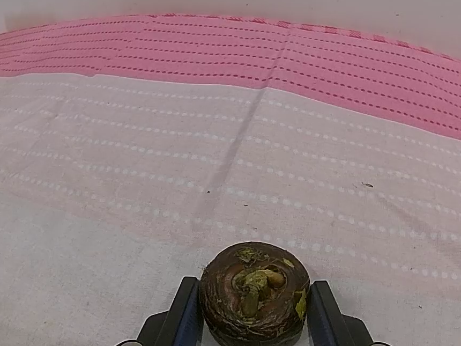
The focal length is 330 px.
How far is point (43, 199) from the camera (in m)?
0.16
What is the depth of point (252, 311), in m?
0.10
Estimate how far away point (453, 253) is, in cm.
14.3
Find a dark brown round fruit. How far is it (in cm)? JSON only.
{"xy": [253, 290], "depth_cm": 10.6}
